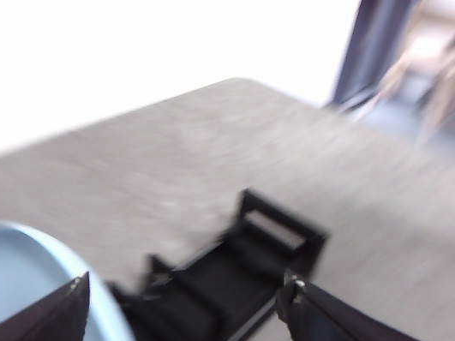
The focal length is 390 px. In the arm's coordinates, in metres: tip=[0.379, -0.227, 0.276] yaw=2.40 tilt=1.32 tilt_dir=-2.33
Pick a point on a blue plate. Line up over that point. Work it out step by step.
Blue plate: pixel (2, 287)
Where the gripper would land: below the picture
Offset right in the picture ≈ -0.136 m
Offset up in the picture ≈ 0.121 m
Picture right, in the arm's axes = (cos(yaw), sin(yaw)) = (cos(2.40), sin(2.40)) = (-0.737, 0.675)
Picture up, in the arm's axes = (-sin(yaw), cos(yaw)) = (-0.675, -0.737)
Move = offset right × picture right + offset up × picture up = -0.136 × (-0.737, 0.675) + 0.121 × (-0.675, -0.737) = (0.019, -0.181) m
Goal = tip + move = (0.379, -0.227) + (0.019, -0.181) = (0.398, -0.408) m
Length of the move = √(0.019² + (-0.181)²) = 0.182 m
Lined up to begin with (within 0.02 m)? 0.182 ≥ 0.02, so no
